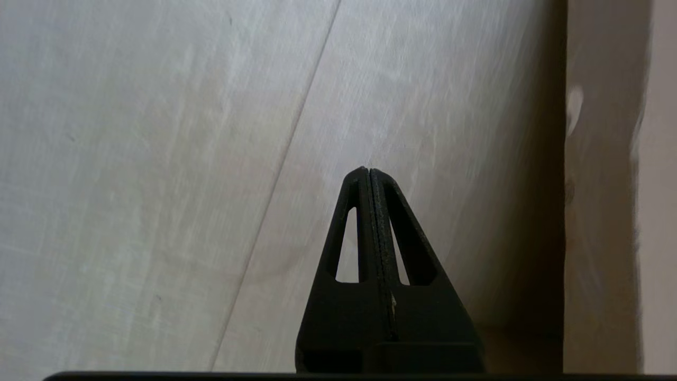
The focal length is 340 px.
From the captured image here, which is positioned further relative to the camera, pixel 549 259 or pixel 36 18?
pixel 549 259

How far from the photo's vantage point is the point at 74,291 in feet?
0.729

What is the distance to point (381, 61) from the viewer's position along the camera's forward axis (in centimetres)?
23.2

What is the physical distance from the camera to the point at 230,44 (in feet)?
0.709

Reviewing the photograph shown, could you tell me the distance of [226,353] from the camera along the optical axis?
25.0 cm

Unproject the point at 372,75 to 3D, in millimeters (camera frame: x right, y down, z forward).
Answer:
(23, -80, 233)

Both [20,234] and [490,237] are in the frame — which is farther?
[490,237]

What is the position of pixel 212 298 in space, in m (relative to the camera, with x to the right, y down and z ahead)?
(-0.089, 0.074, 0.243)

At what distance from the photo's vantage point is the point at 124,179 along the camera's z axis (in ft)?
0.721

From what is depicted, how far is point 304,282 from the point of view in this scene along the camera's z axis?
25.2 centimetres

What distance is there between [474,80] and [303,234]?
164 millimetres

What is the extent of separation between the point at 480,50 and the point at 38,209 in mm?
307

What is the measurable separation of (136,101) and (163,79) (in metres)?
0.022

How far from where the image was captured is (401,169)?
24.7 centimetres

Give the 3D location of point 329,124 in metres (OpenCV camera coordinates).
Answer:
(-0.006, -0.048, 0.235)

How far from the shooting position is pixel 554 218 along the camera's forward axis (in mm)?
276

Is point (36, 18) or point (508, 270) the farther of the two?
point (508, 270)

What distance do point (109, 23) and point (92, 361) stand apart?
0.219m

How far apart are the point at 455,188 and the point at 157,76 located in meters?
0.215

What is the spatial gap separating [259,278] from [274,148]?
0.307 feet

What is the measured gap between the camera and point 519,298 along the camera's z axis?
0.283 metres
